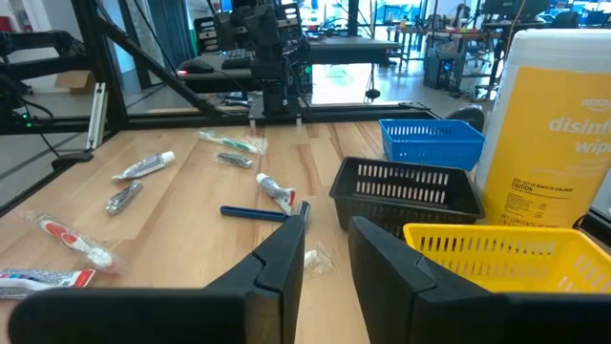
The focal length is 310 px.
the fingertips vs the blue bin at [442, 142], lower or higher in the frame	lower
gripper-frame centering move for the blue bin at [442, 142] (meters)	right: 0.21, down: 0.07
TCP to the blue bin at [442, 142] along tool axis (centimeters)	38
